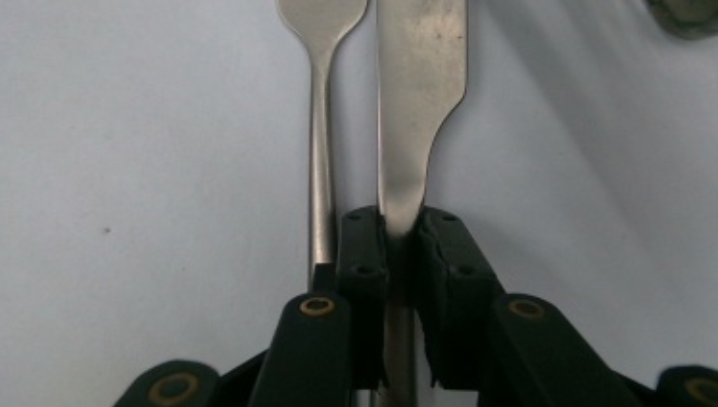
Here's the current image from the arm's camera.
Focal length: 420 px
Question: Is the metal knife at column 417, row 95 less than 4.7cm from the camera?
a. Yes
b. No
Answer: b

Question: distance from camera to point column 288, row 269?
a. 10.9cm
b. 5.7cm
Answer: a

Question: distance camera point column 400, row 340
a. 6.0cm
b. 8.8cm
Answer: b

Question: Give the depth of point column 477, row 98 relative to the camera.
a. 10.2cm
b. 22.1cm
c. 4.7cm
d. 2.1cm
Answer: a

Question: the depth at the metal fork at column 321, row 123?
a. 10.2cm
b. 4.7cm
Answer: a

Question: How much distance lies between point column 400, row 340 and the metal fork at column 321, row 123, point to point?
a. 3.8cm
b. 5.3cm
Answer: b

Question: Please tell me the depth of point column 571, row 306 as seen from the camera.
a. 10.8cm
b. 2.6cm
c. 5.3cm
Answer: a

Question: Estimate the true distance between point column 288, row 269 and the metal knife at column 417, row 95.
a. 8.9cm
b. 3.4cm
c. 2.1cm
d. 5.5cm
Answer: d

